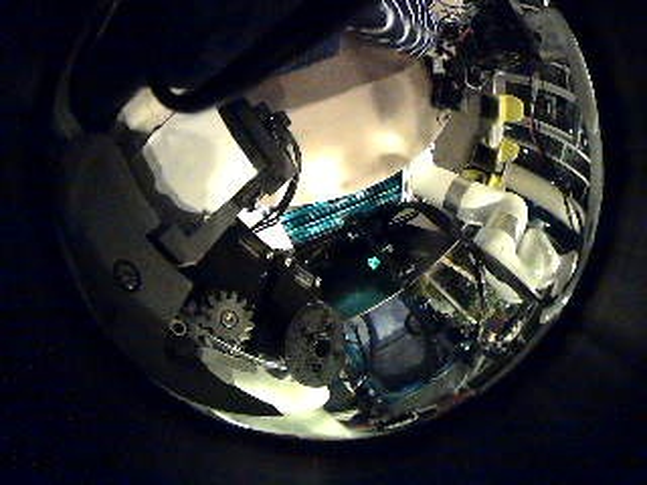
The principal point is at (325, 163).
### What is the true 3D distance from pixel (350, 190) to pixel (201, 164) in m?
0.228m

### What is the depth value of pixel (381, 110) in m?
0.231m

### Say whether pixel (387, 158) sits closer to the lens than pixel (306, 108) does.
nope

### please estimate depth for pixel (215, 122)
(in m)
0.153m

